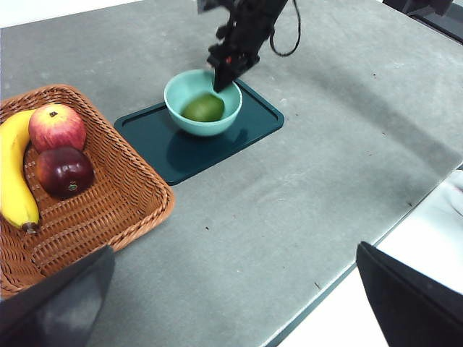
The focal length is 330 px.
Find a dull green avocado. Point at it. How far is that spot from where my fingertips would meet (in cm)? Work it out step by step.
Where the fingertips would meet: pixel (239, 252), depth ≈ 12.3 cm
Dull green avocado: pixel (203, 108), depth ≈ 52.6 cm
Ahead = object depth − fingertip depth = 52.6 − 12.3 = 40.3 cm
Right of the fingertips ≈ -5.4 cm
Down from the fingertips ≈ -13.4 cm
Straight-line distance = √(ahead² + right² + down²) = √(40.3² + (-5.4)² + (-13.4)²) = 42.8 cm
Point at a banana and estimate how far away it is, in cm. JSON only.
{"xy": [14, 181], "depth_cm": 39.7}
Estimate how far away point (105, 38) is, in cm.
70.2
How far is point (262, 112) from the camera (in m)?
0.608
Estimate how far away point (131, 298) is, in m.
0.374
